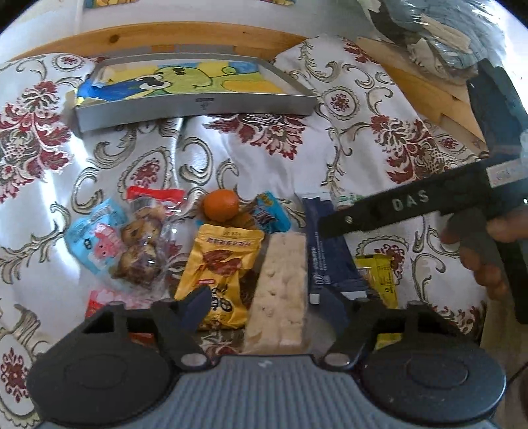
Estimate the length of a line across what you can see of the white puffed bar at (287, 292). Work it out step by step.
Real size ≈ 3.5 cm
Edges: (255, 291), (306, 294)
Size in pixels = √((306 − 255)² + (294 − 291)²) = 51 px
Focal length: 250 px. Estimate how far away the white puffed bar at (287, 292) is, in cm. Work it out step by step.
Depth = focal length × real size / size in pixels = 250 × 3.5 / 51 = 17.2 cm
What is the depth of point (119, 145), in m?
0.261
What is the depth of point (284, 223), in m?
0.238
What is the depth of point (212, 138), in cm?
28.0
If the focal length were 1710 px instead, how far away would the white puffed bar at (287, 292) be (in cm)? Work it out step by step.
Depth = focal length × real size / size in pixels = 1710 × 3.5 / 51 = 117.4 cm
